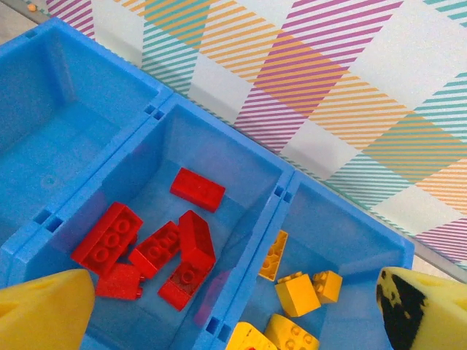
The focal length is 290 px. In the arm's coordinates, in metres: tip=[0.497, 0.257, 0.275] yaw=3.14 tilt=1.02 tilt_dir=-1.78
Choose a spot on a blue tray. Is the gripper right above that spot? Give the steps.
Blue tray: pixel (74, 100)
Going straight down, the gripper lands at: (159, 323)
Gap right in the picture ≈ -0.144 m
Gap up in the picture ≈ 0.265 m
Picture right, in the arm's axes = (cos(yaw), sin(yaw)) = (cos(3.14), sin(3.14)) = (-1.000, 0.002)
Picture up, in the arm's axes = (-sin(yaw), cos(yaw)) = (-0.002, -1.000)
Move = gap right * picture right + gap up * picture up = -0.144 * (-1.000, 0.002) + 0.265 * (-0.002, -1.000) = (0.143, -0.265) m
New position = tip + move = (0.497, 0.257) + (0.143, -0.265) = (0.640, -0.008) m
Distance to move = sqrt(0.143^2 + (-0.265)^2) = 0.301 m
Lined up (within 0.02 m)? 0.301 >= 0.02, so no
